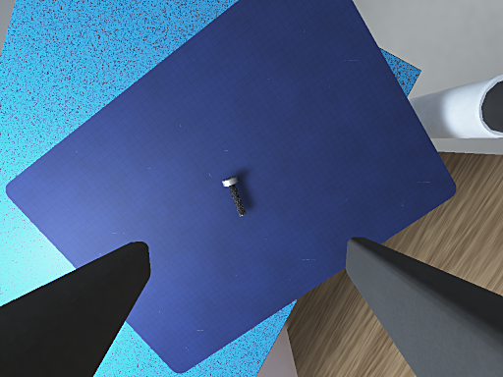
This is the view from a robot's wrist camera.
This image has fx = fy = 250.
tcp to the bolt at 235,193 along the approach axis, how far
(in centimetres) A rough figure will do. 27 centimetres
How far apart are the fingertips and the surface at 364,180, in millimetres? 342 millimetres
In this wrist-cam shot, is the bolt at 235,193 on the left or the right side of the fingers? left
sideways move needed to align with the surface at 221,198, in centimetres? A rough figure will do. left: 4 centimetres
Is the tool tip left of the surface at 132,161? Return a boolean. false
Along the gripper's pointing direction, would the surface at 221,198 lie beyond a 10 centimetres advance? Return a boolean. true
